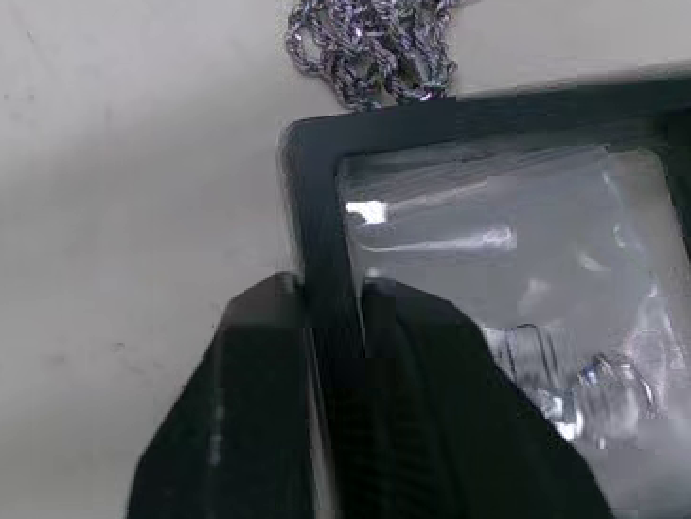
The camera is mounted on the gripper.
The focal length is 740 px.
<question>i need the depth for pixel 529,8
I need it in centimeters.</question>
<answer>12.1</answer>
<question>What depth does the camera see pixel 209,137 at, in centimeters?</question>
<answer>11.2</answer>
<question>Estimate the camera's range to pixel 156,510. I need it in centimeters.</question>
<answer>6.3</answer>
<question>Please verify whether the lens is less than 9 centimetres from pixel 430,216.</question>
<answer>no</answer>
<question>Tell me the distance from the camera to pixel 275,177. I need it in centimeters.</question>
<answer>11.2</answer>
<question>How far does pixel 358,88 lie from the point of view of this shot, in centimeters?</question>
<answer>11.5</answer>
<question>Compute the depth of pixel 101,429 in camera coordinates. I need it in centimeters.</question>
<answer>10.2</answer>
